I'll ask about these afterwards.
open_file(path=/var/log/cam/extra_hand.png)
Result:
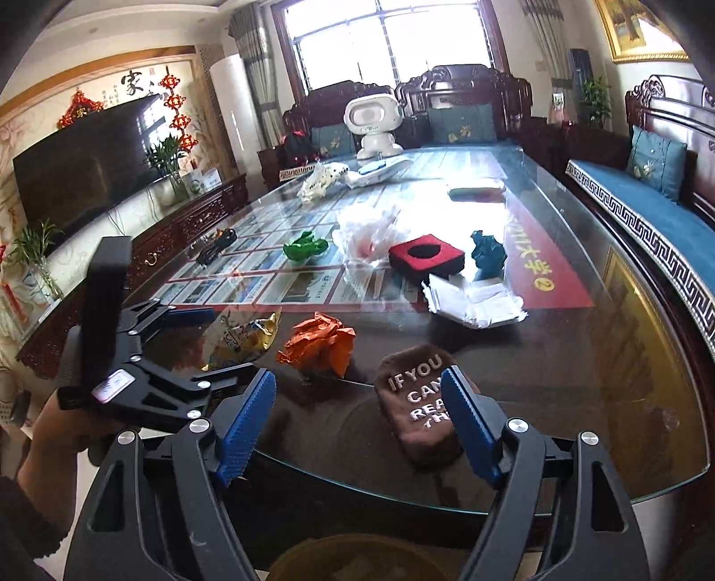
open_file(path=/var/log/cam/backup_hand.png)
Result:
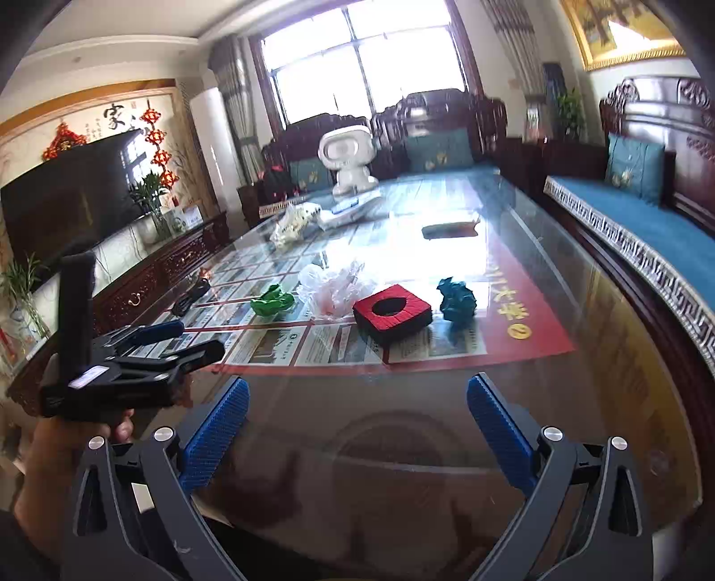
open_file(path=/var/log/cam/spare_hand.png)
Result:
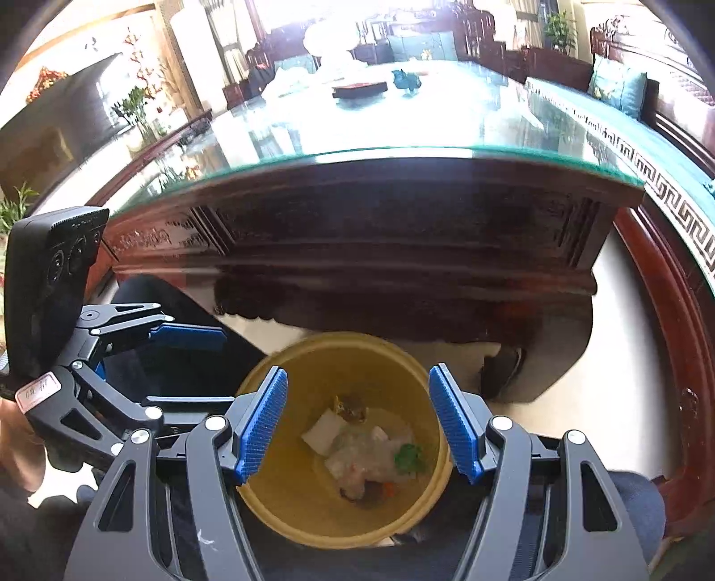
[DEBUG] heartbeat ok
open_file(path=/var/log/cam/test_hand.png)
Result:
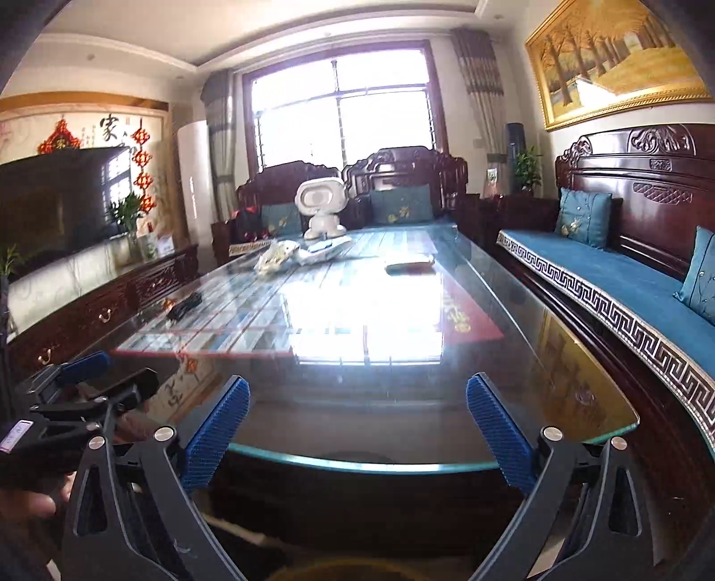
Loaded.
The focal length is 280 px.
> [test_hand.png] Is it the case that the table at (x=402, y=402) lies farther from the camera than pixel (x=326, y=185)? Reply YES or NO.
NO
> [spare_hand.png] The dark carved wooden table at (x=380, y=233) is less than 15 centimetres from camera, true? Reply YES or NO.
NO
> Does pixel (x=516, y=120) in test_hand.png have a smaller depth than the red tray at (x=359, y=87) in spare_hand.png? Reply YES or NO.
NO
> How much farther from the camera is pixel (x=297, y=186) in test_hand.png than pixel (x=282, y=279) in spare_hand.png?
200.9 centimetres
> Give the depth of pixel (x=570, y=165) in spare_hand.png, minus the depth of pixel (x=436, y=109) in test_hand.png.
-185.1 centimetres
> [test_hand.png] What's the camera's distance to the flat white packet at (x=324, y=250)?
82.4 centimetres
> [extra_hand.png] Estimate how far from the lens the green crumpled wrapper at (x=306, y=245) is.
37.2 centimetres
